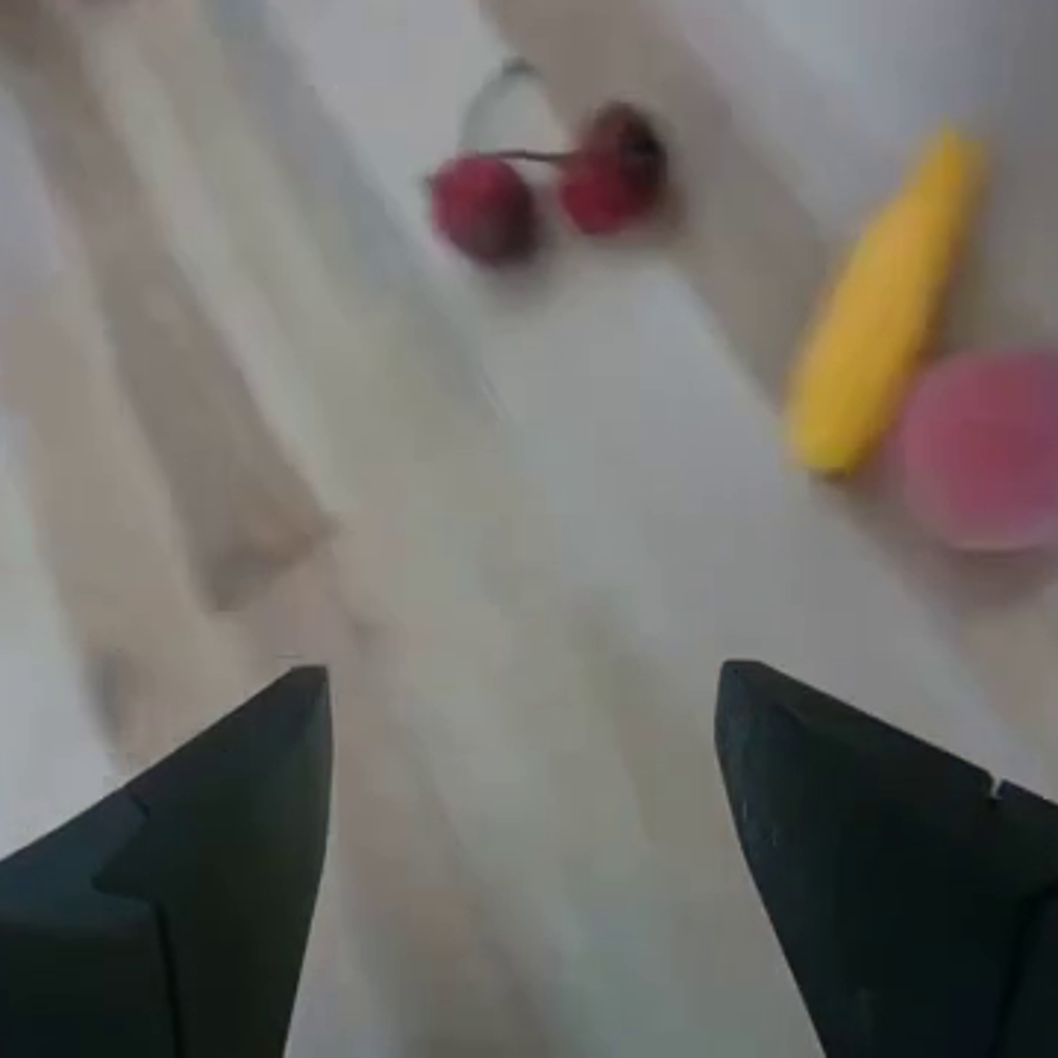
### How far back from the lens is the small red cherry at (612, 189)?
I'd estimate 7.4 inches.

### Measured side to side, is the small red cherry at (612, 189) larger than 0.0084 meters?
Yes

